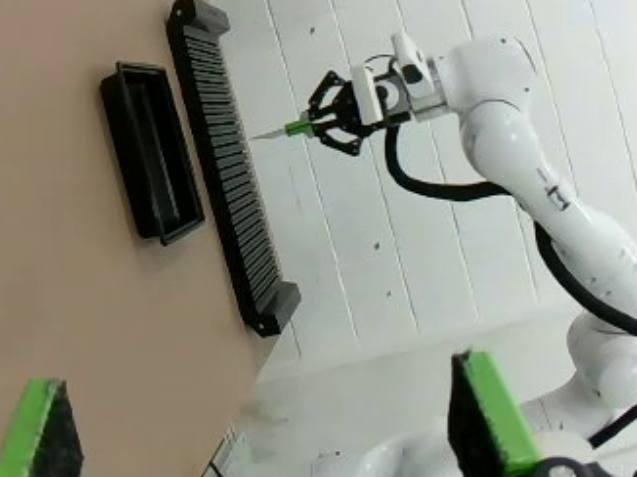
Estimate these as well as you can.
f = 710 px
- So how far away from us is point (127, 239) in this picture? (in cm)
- 66.5cm
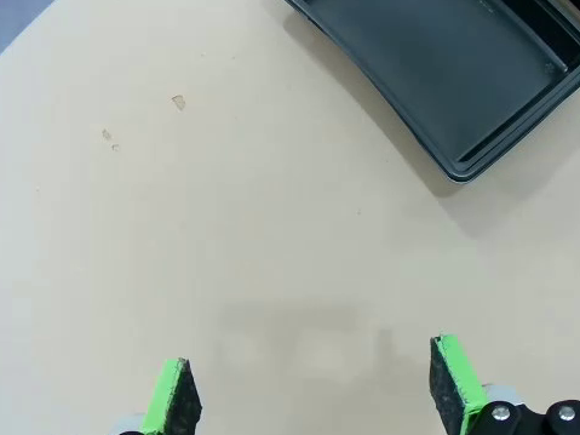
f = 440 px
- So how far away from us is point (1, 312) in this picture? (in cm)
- 28.1cm
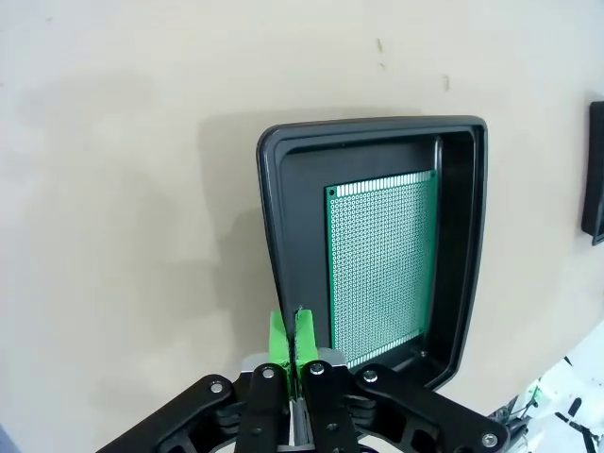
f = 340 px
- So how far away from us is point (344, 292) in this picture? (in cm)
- 17.6cm
